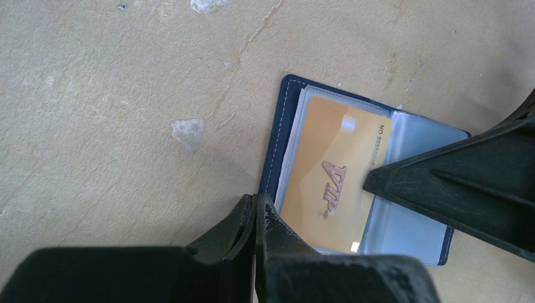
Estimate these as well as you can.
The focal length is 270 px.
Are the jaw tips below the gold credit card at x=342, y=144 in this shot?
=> Yes.
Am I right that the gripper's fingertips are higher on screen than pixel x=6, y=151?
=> No.
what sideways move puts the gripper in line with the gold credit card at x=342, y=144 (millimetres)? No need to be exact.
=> Close to 50 mm to the right.
